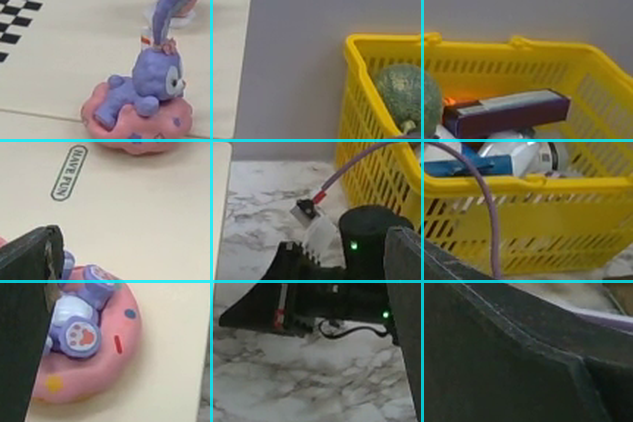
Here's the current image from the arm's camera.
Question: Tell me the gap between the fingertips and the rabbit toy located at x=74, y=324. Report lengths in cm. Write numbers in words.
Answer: ten centimetres

